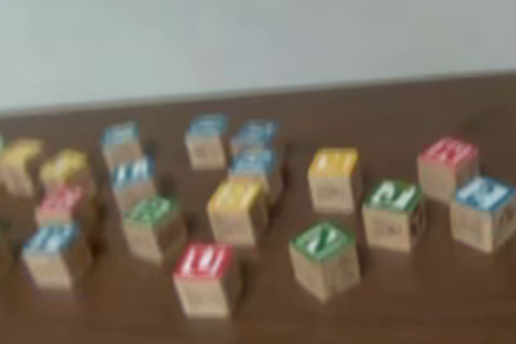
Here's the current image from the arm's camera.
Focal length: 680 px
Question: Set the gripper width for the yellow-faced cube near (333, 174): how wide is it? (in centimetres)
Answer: 3.5 centimetres.

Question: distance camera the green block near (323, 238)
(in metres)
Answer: 0.397 metres.

